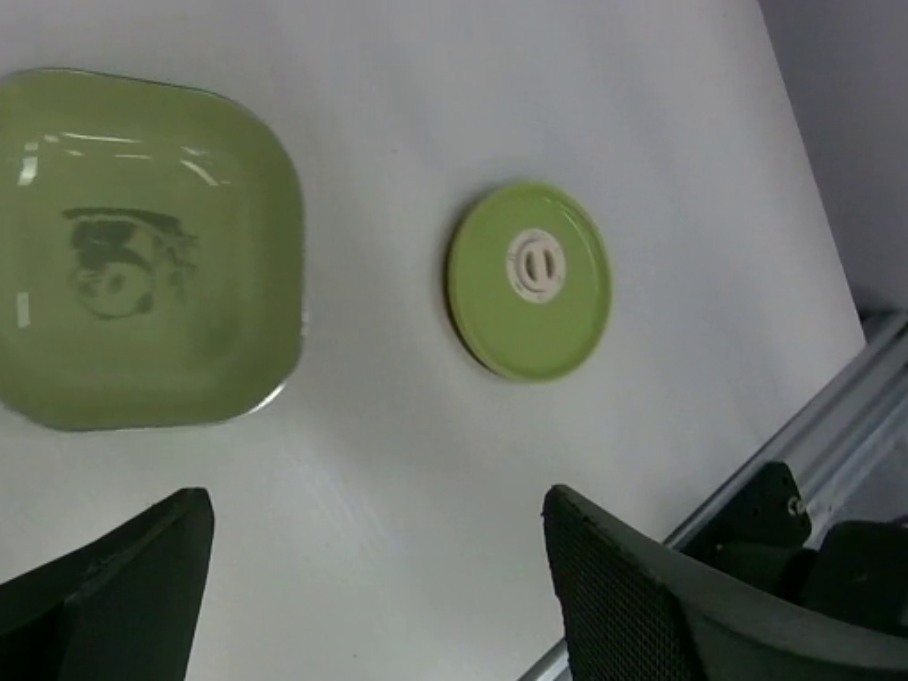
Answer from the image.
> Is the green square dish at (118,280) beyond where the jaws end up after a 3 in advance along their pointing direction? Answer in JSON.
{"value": true}
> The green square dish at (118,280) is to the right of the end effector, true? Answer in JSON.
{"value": false}
